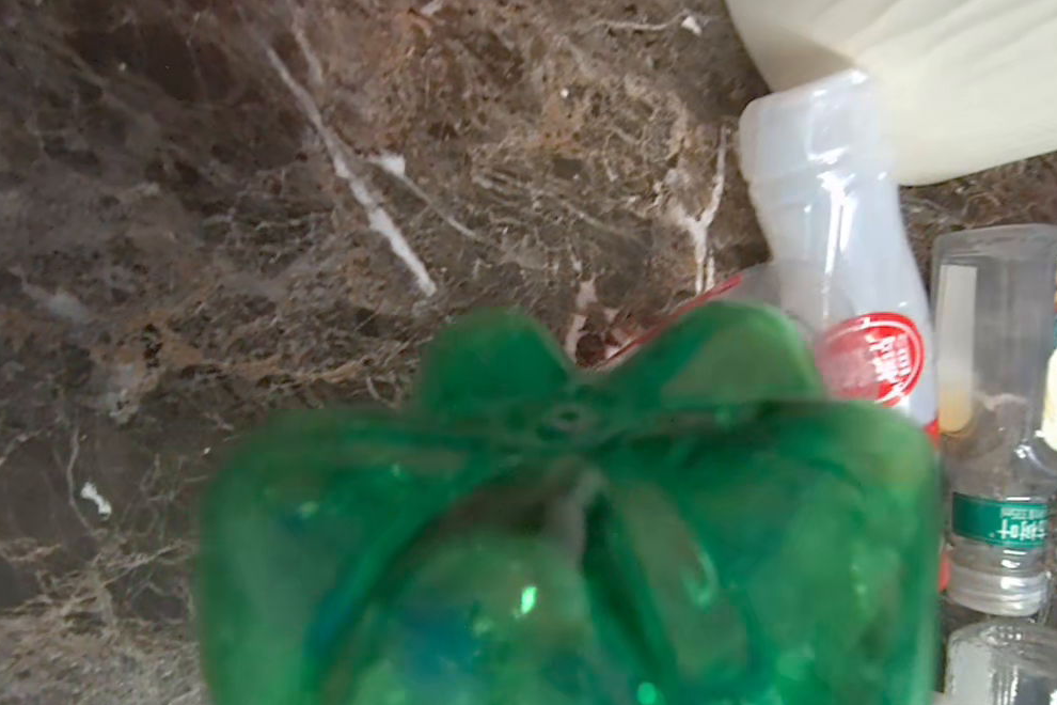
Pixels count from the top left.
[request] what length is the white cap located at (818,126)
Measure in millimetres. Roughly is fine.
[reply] 51
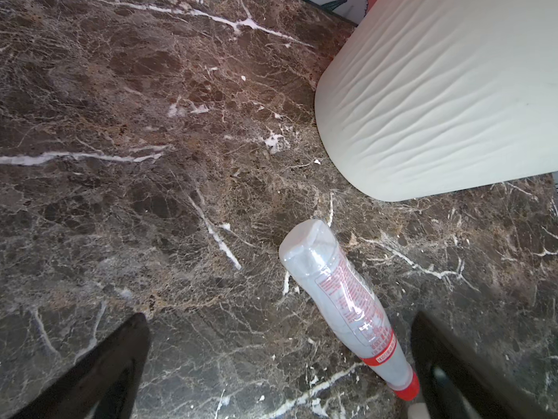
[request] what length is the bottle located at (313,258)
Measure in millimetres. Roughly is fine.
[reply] 209
